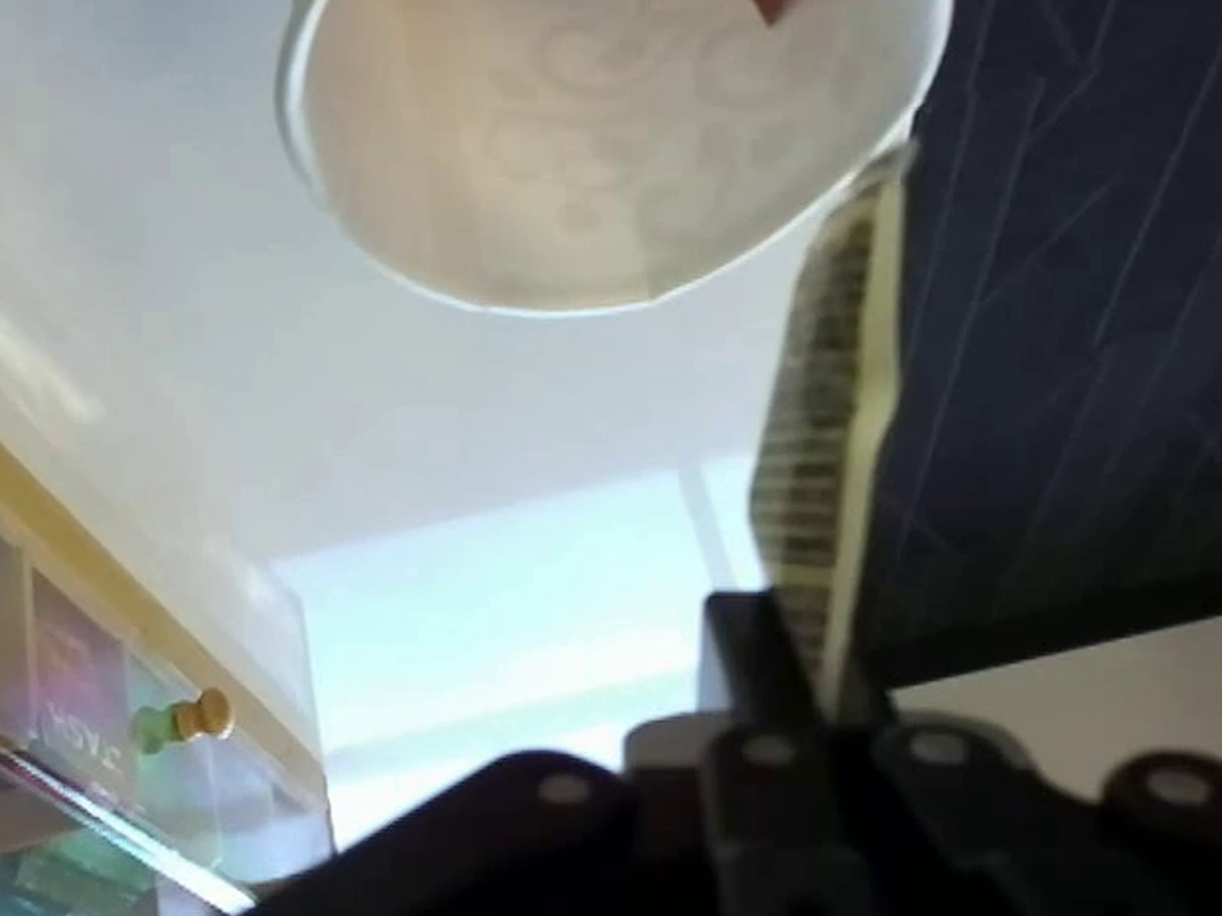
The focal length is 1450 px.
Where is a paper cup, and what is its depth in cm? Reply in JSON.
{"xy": [563, 129], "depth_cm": 23.5}
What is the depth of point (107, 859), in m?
0.47
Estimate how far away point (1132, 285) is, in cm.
195.9
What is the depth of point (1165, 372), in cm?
217.8
